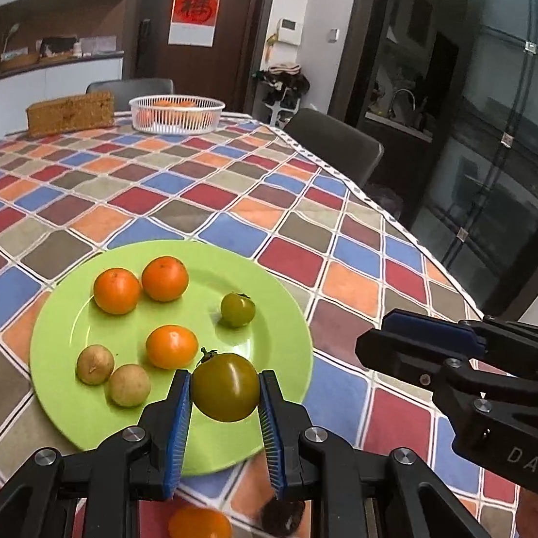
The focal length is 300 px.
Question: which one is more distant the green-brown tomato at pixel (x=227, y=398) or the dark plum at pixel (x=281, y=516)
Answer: The dark plum is the farther one.

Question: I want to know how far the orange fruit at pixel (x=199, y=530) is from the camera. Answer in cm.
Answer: Close to 12.3 centimetres.

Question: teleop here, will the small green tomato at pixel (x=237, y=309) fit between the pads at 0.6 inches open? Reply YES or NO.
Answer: NO

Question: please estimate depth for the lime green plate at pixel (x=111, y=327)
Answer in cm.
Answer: About 23.1 centimetres from the camera.

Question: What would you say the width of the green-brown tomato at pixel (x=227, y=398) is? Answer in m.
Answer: Roughly 0.026 metres.

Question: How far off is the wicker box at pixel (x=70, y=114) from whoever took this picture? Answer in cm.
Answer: I'd say 60.8 centimetres.

